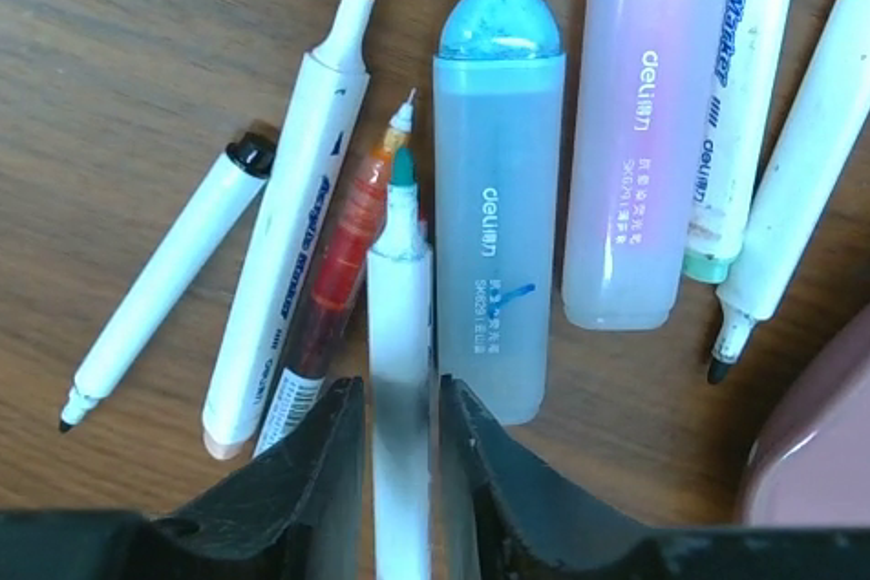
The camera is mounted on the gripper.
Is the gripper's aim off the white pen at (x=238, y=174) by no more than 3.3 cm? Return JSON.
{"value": false}
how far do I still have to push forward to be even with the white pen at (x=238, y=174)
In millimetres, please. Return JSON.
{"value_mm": 26}
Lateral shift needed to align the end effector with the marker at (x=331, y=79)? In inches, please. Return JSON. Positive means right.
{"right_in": -0.5}
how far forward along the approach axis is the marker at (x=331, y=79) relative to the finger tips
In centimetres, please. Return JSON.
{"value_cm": 3.4}
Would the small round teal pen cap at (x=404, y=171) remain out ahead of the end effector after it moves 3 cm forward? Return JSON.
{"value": false}
